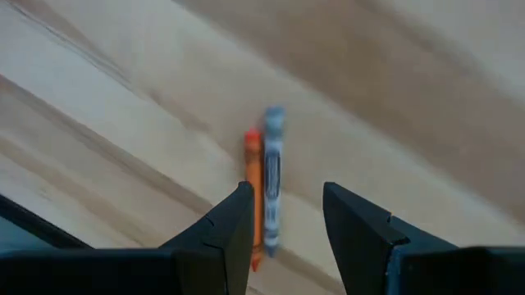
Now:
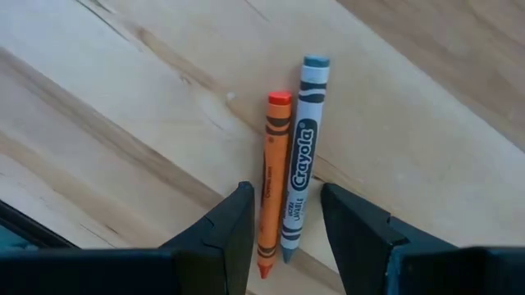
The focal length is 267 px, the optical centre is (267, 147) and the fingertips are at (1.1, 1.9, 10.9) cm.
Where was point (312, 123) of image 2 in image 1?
[276, 153]
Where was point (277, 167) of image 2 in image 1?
[253, 184]
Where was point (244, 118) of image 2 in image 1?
[229, 151]
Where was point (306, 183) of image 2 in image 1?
[277, 194]
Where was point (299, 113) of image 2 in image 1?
[265, 147]
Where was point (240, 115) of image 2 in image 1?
[226, 149]
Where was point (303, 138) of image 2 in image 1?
[271, 163]
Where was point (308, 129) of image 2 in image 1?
[274, 157]
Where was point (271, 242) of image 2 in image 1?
[257, 240]
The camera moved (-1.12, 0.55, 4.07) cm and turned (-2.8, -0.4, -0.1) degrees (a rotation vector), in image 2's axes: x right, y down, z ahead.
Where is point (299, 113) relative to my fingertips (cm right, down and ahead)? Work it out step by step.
Same point in image 1: (265, 147)
Lens distortion: small
With the camera's turn undone = (265, 147) rotated by (2.8, 0.4, 0.1) degrees = (267, 134)
Parallax in x = 267 - 299 = -32 px
Pixels from centre = 267 - 267 = 0 px
Depth = (focal length * move right - pixels from centre * move ahead) / parallax = (267 * (-1.12) - 0 * 4.07) / (-32) = (-299.04 - 0) / (-32) = -299.04 / (-32) = 9.3 cm
Right of the camera = (x - centre x) * depth / focal length = (299 - 267) * 9.3 / 267 = 1.1 cm
Down from the camera = (y - centre y) * depth / focal length = (113 - 147) * 9.3 / 267 = -1.2 cm
From the fingertips = (right, down, depth) - fingertips = (1.1, -1.2, 9.3) - (1.1, 1.9, 10.9) = (0.0, -3.1, -1.6) cm
Between the fingers? no
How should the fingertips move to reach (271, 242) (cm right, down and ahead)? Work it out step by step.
Same point in image 1: (257, 240)
Lens distortion: small
With the camera's turn undone = (257, 240) rotated by (2.8, 0.4, 0.1) degrees = (259, 226)
Parallax in y = 226 - 242 = -16 px
Pixels from centre = 226 - 147 = 79 px
Depth = (focal length * move down - pixels from centre * move ahead) / parallax = (267 * 0.55 - 79 * 4.07) / (-16) = (146.85 - 321.53) / (-16) = -174.68 / (-16) = 10.9 cm
Right of the camera = (x - centre x) * depth / focal length = (271 - 267) * 10.9 / 267 = 0.2 cm
Down from the camera = (y - centre y) * depth / focal length = (242 - 147) * 10.9 / 267 = 3.9 cm
From the fingertips = (right, down, depth) - fingertips = (0.2, 3.9, 10.9) - (1.1, 1.9, 10.9) = (-0.9, 2.0, 0.0) cm
Between the fingers? no
